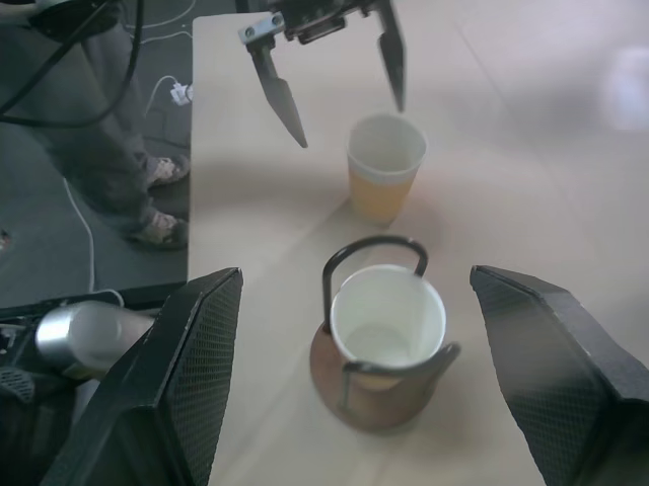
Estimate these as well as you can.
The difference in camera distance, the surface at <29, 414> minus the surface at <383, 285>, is 3.3 inches.
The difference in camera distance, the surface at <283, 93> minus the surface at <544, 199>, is -5.8 inches.
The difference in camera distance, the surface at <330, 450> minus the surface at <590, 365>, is 9.5 inches.
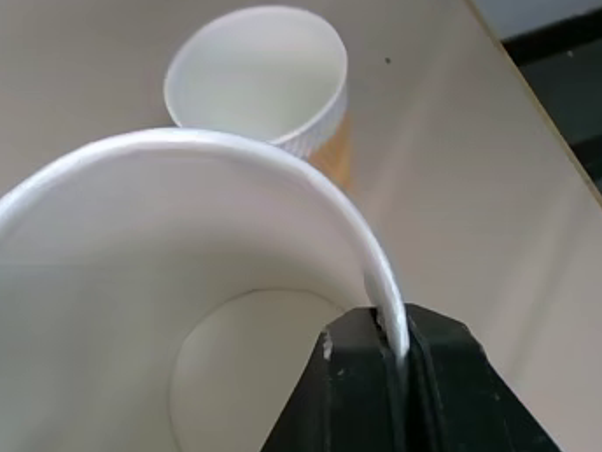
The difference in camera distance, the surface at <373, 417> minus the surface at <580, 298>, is -9.0 inches.
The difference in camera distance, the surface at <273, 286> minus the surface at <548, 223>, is -6.4 inches.
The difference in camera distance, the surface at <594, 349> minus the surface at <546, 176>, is -1.7 inches.
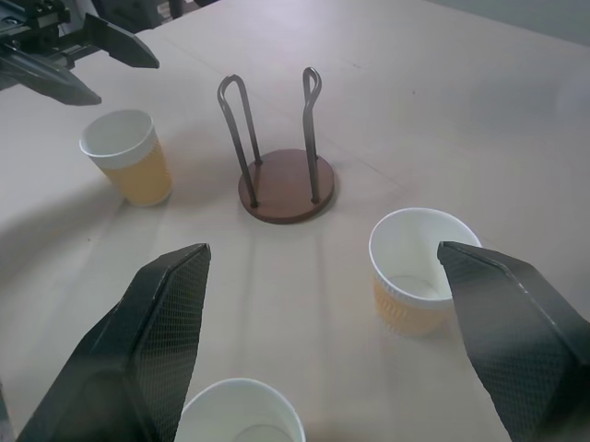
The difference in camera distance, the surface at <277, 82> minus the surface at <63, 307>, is 8.1 inches.
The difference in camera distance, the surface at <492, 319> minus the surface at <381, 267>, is -8.1 inches.
